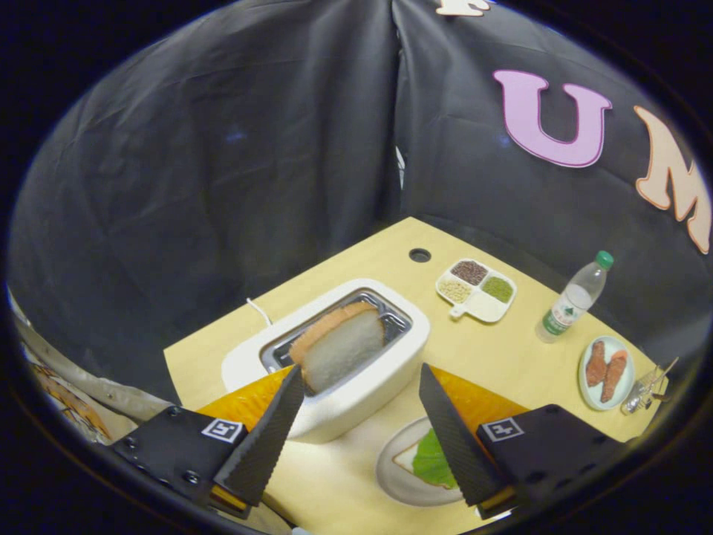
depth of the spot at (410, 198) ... 0.72 m.
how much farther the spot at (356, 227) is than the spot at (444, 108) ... 0.29 m.
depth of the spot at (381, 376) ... 0.19 m.
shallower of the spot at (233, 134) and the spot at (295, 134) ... The spot at (233, 134).
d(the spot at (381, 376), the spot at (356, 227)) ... 0.63 m.
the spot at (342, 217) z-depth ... 0.74 m.
